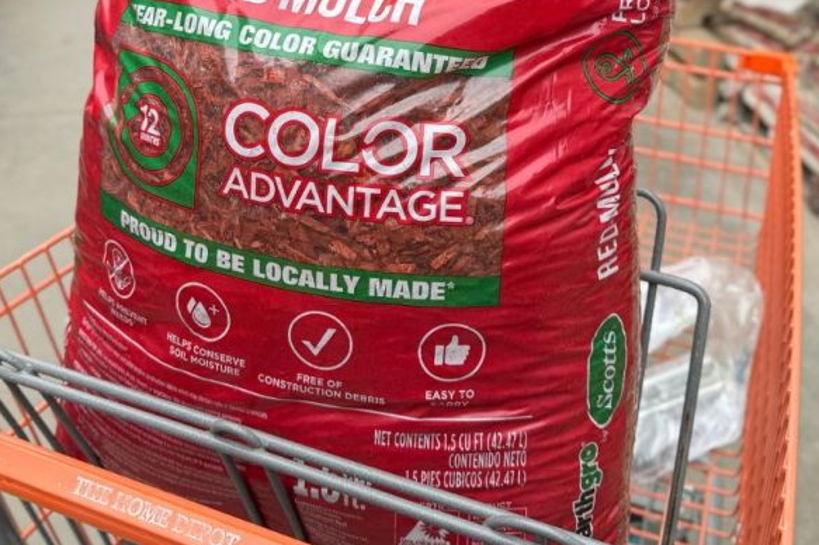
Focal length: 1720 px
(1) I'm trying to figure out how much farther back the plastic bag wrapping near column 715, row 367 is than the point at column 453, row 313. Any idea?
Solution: The distance from the camera to the plastic bag wrapping near column 715, row 367 exceeds that to the point at column 453, row 313 by 0.55 meters.
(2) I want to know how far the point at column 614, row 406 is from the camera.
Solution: In this image, the depth of the point at column 614, row 406 is roughly 1.44 meters.
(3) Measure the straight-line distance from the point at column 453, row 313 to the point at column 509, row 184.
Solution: distance from the point at column 453, row 313 to the point at column 509, row 184 is roughly 0.11 meters
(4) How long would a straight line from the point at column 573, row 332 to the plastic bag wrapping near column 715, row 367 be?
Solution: In the real scene, the point at column 573, row 332 and the plastic bag wrapping near column 715, row 367 are separated by 0.58 meters, point to point.
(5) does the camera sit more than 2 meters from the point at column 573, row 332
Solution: No.
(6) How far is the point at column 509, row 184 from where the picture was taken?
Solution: The z-distance from the camera to the point at column 509, row 184 is 1.36 meters.
